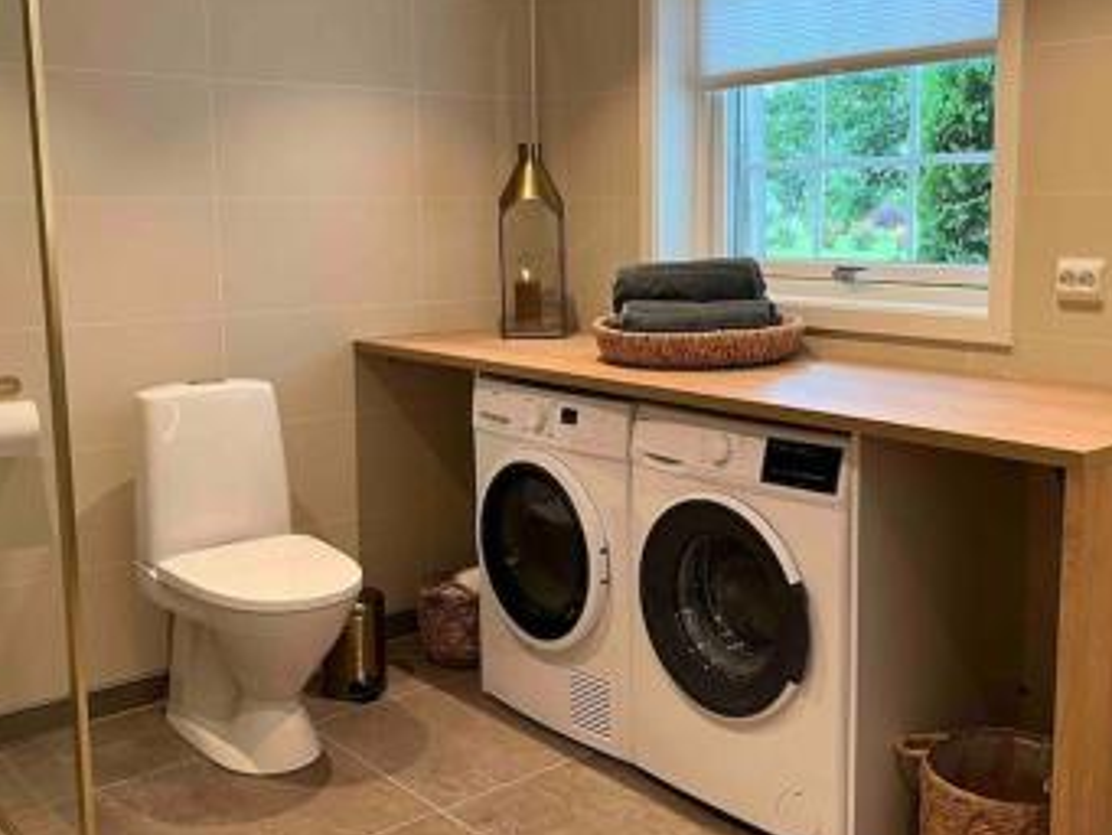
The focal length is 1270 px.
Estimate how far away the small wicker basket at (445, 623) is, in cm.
341.4
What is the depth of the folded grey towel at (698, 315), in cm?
280.5
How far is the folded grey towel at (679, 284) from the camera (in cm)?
292.0
